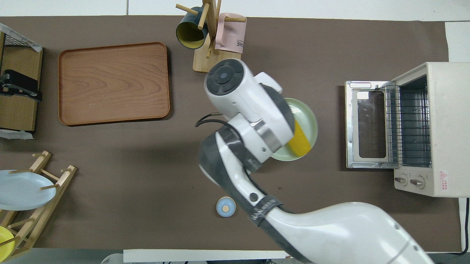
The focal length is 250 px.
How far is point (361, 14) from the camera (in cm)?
89.0
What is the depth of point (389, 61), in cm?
88.0
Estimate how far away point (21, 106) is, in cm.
84.4
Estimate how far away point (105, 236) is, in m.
0.812
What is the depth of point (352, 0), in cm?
89.2
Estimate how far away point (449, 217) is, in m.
0.828
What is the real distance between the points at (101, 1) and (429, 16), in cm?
116.3
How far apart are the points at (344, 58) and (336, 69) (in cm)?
4.6
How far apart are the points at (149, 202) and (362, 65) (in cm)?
86.4
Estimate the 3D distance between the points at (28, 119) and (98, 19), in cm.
41.3
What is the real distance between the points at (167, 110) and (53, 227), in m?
0.525
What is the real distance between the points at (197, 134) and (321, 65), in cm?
49.3
